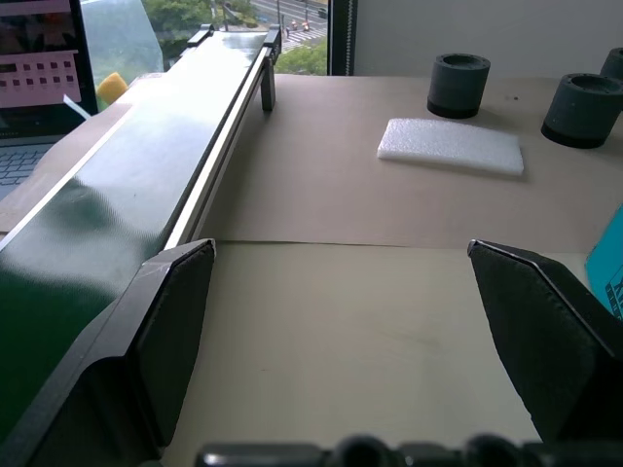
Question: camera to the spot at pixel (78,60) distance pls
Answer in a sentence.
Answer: From the lens, the spot at pixel (78,60) is about 486 mm away.

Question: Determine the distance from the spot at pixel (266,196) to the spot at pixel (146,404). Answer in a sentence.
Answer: The 3D distance between the spot at pixel (266,196) and the spot at pixel (146,404) comes to 266 mm.

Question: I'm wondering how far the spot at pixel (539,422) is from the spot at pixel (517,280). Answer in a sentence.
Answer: The 3D distance between the spot at pixel (517,280) and the spot at pixel (539,422) comes to 28 mm.

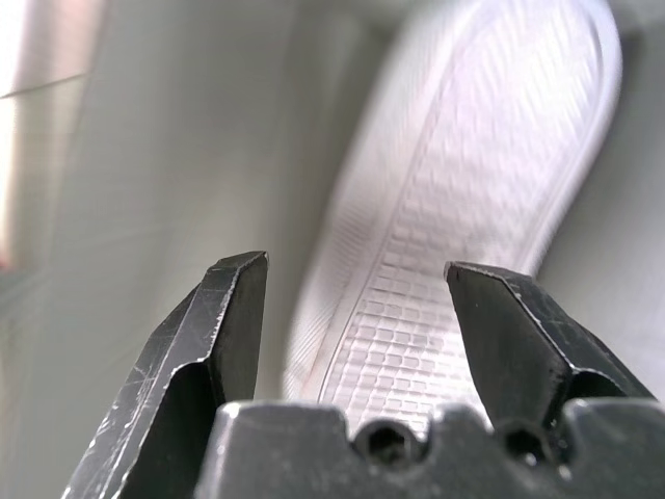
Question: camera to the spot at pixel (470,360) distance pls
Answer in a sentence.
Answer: From the lens, the spot at pixel (470,360) is about 94 mm away.

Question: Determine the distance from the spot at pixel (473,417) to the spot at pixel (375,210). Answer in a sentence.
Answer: The 3D distance between the spot at pixel (473,417) and the spot at pixel (375,210) comes to 67 mm.

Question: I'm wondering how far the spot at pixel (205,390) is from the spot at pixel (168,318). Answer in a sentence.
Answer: The 3D distance between the spot at pixel (168,318) and the spot at pixel (205,390) comes to 14 mm.

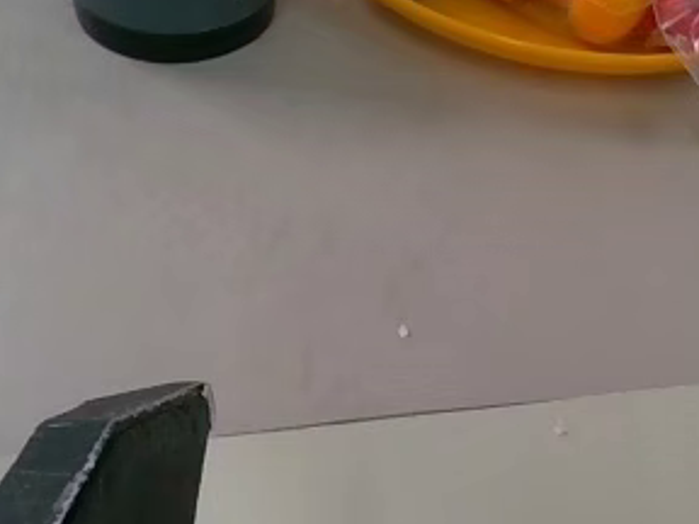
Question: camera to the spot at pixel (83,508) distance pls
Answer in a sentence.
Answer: From the lens, the spot at pixel (83,508) is about 67 mm away.

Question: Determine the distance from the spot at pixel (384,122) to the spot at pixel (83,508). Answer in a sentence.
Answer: The 3D distance between the spot at pixel (384,122) and the spot at pixel (83,508) comes to 261 mm.

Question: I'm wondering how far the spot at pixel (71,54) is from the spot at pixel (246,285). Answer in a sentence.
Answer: The 3D distance between the spot at pixel (246,285) and the spot at pixel (71,54) comes to 118 mm.

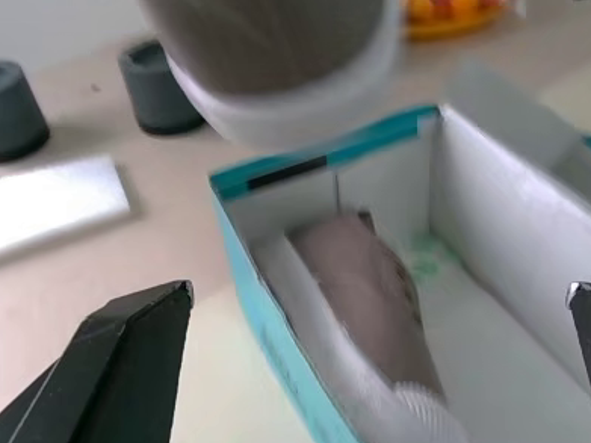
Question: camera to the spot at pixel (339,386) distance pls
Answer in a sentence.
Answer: From the lens, the spot at pixel (339,386) is about 209 mm away.

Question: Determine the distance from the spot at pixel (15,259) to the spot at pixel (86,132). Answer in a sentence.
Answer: The 3D distance between the spot at pixel (15,259) and the spot at pixel (86,132) comes to 151 mm.

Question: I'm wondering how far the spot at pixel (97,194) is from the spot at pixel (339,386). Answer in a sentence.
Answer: The 3D distance between the spot at pixel (339,386) and the spot at pixel (97,194) comes to 272 mm.

